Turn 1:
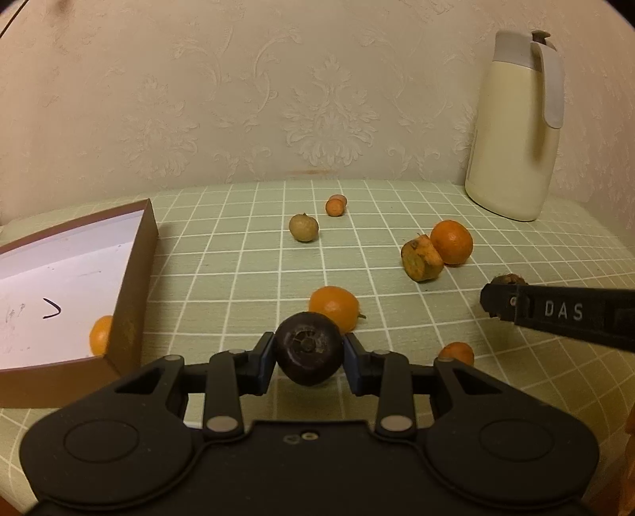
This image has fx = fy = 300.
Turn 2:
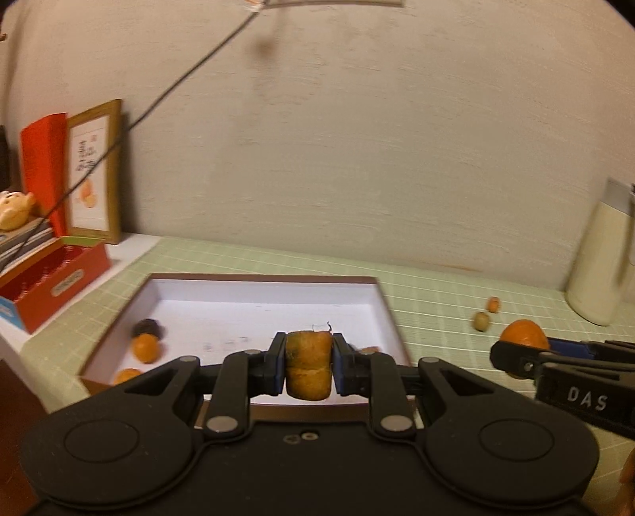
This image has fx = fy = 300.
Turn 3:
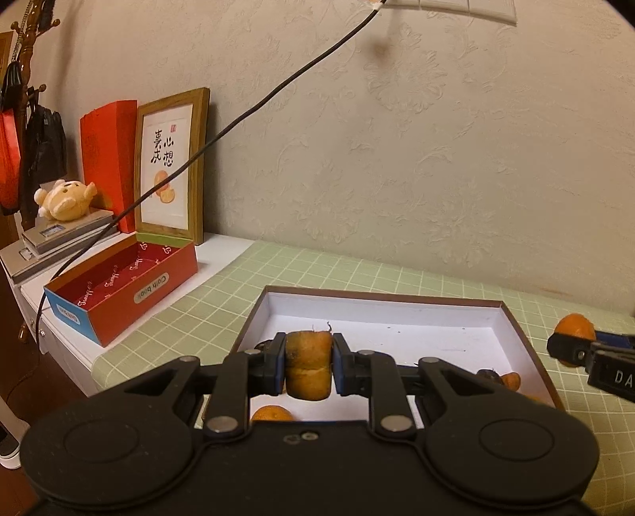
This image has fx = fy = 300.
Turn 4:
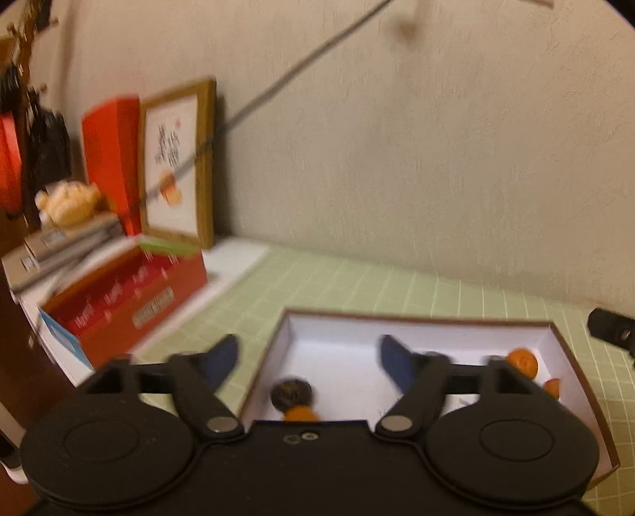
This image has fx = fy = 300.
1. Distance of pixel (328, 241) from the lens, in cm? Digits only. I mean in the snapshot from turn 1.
28.5
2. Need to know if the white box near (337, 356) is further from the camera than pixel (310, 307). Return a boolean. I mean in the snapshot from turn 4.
False
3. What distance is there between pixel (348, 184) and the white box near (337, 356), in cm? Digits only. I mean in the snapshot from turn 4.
29.0
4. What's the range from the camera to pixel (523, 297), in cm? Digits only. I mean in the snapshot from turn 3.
42.3
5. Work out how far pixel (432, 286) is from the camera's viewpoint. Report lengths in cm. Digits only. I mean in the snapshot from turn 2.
46.7
